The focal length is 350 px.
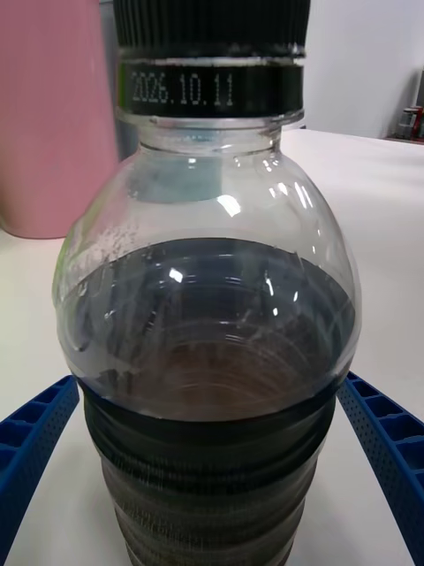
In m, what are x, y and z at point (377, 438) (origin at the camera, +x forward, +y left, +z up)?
(0.108, -0.052, -0.048)

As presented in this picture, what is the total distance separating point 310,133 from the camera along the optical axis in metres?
0.867

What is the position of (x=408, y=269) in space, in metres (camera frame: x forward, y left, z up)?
(0.323, -0.185, 0.014)

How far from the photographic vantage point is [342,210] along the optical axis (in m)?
0.443

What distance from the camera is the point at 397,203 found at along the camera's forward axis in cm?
45.8

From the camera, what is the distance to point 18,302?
289mm

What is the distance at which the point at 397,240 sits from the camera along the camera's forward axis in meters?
0.368

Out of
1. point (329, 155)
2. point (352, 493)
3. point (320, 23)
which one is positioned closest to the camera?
point (352, 493)

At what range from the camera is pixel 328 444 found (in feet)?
0.593

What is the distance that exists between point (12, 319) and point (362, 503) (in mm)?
260

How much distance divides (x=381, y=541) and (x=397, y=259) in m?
0.258

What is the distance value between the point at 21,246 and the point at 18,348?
173 millimetres

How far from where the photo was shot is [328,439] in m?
0.183

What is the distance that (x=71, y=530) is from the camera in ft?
0.486

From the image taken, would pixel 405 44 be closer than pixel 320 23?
No

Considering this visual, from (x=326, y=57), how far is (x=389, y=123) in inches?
25.19

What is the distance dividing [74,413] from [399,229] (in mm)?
378

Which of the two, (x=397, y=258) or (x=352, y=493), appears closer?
(x=352, y=493)

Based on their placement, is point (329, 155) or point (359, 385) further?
point (329, 155)

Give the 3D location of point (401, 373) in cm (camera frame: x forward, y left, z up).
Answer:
(21.9, -12.1, -5.7)

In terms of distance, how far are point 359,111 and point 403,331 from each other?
44.50 inches

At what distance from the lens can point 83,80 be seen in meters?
0.329

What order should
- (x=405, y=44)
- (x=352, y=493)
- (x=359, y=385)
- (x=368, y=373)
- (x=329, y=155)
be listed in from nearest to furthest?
(x=359, y=385)
(x=352, y=493)
(x=368, y=373)
(x=329, y=155)
(x=405, y=44)
